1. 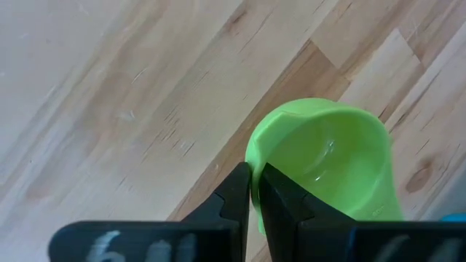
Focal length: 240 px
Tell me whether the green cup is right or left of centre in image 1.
right
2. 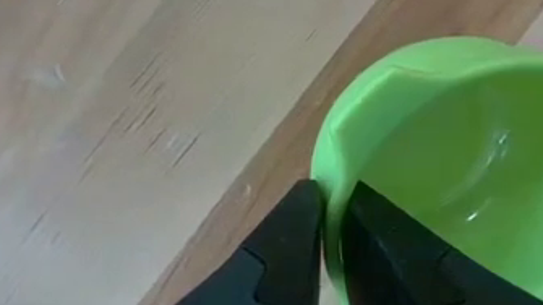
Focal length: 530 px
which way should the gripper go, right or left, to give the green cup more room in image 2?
left
